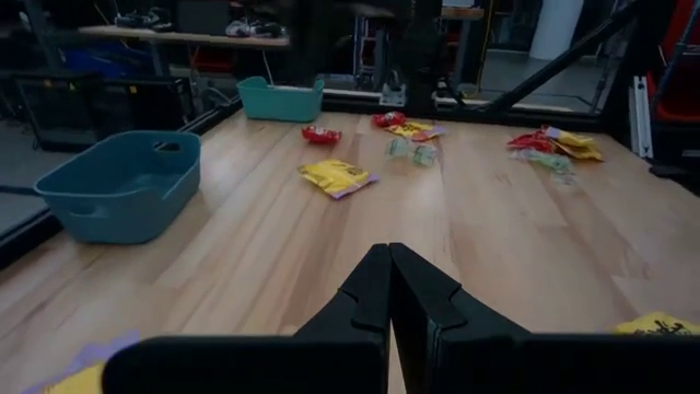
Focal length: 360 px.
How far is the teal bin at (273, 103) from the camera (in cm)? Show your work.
True span ≈ 14.5 cm
Edge pixels: (241, 97), (321, 101)
Apparent span = sqrt((321 - 241)^2 + (101 - 97)^2) = 80 px
Distance from the camera = focal length * true span / apparent span = 360 * 14.5 / 80 = 65.2 cm
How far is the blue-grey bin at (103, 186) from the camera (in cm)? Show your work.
True span ≈ 16.0 cm
Edge pixels: (64, 227), (199, 146)
Apparent span = sqrt((199 - 64)^2 + (227 - 146)^2) = 157 px
Distance from the camera = focal length * true span / apparent span = 360 * 16.0 / 157 = 36.7 cm
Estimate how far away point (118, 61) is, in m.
2.71
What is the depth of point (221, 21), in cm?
240.4
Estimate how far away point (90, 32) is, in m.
2.53
